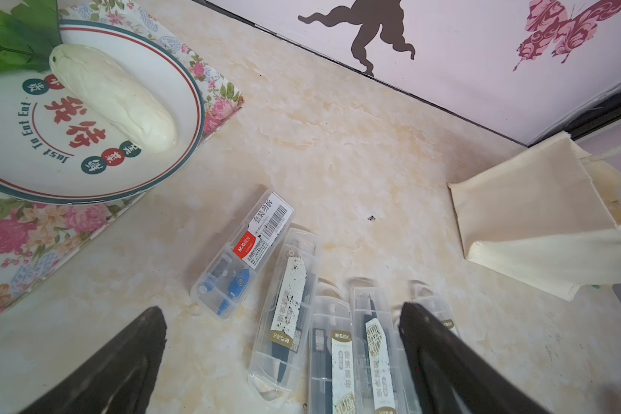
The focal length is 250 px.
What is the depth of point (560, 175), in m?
0.295
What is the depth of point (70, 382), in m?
0.061
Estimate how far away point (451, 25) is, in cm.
46.8
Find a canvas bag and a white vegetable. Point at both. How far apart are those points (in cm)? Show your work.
Canvas bag: at (539, 229), depth ≈ 29.7 cm
White vegetable: at (87, 71), depth ≈ 21.1 cm
Offset across the image ≈ 49.3 cm
Depth offset = 29.7 - 21.1 = 8.6 cm
Total distance = √(offset across the image² + depth offset²) = √(49.3² + 8.6²) = 50.0 cm
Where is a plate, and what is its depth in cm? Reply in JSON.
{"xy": [15, 130], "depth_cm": 21.0}
